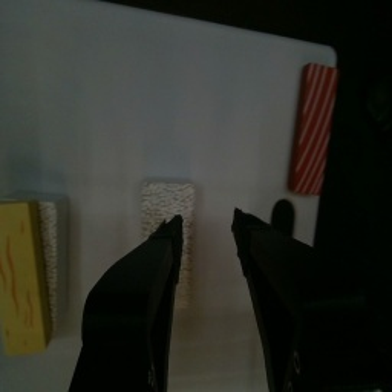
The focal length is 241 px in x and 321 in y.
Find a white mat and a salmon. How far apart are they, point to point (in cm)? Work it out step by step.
White mat: pixel (153, 92), depth ≈ 18.9 cm
Salmon: pixel (314, 127), depth ≈ 20.6 cm
Difference across the image ≈ 13.7 cm
Depth difference = 20.6 - 18.9 = 1.7 cm
Distance = sqrt(difference across the image^2 + depth difference^2) = sqrt(13.7^2 + 1.7^2) = 13.8 cm
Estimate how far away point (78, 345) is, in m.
0.20
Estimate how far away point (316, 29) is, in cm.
20.3
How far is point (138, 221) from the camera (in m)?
0.20
